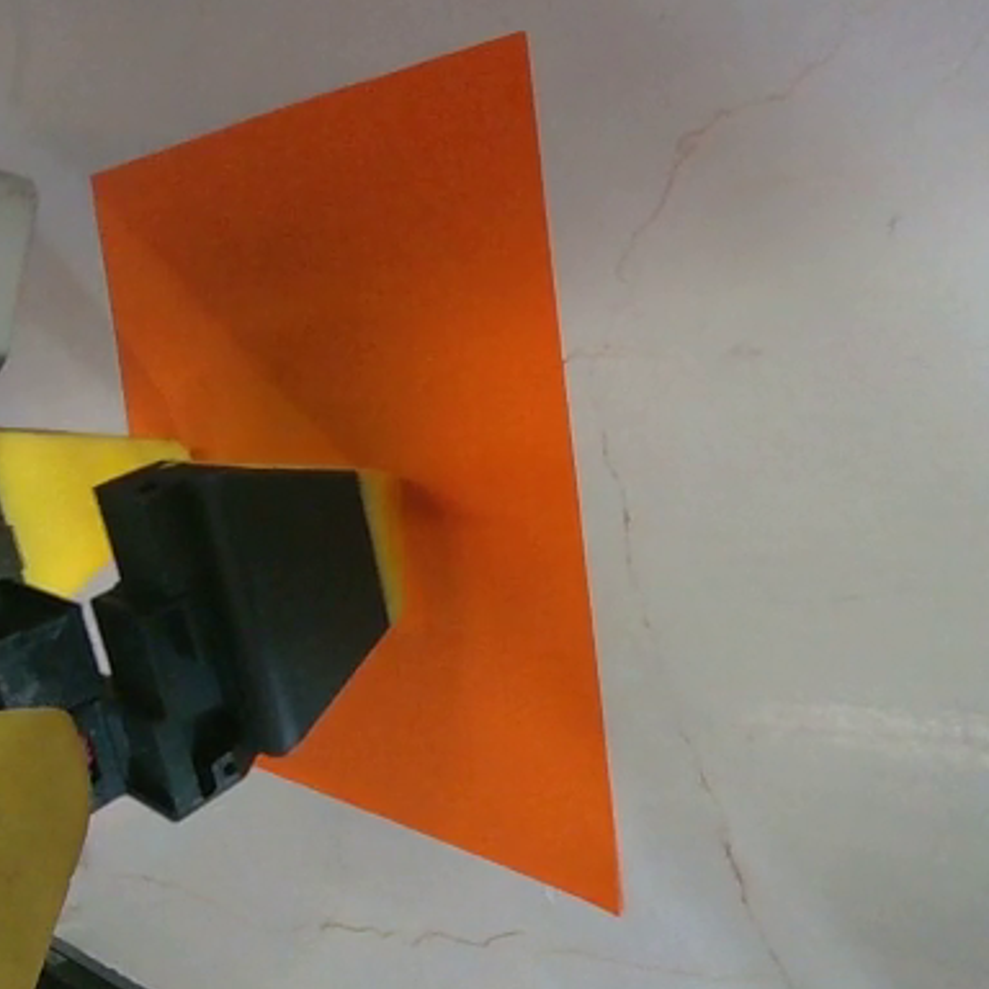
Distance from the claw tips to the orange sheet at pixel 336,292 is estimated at 18.7 cm.
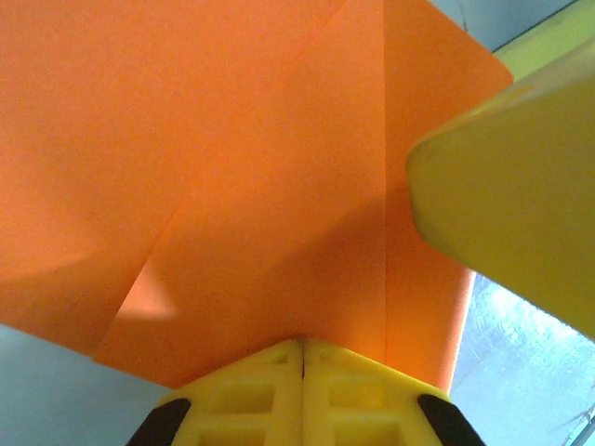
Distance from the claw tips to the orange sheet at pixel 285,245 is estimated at 3.1 cm.
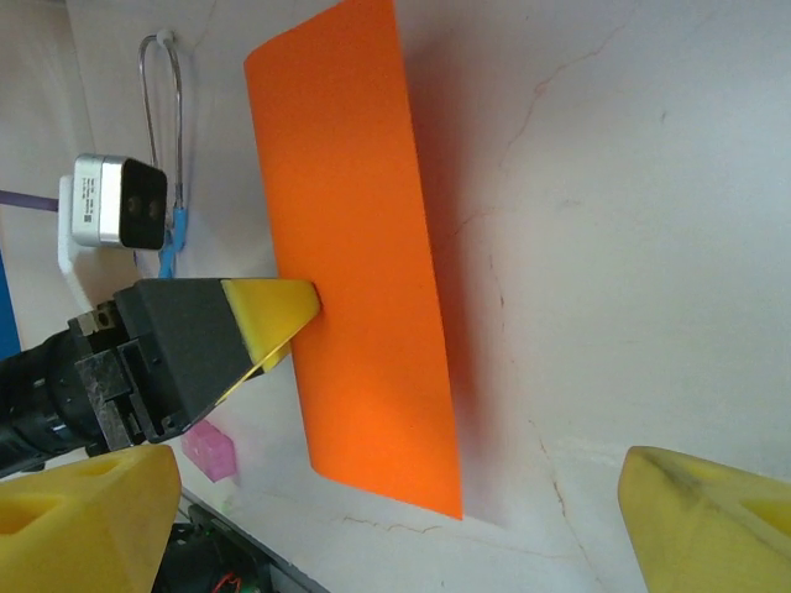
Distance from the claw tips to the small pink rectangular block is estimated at 39.3 cm.
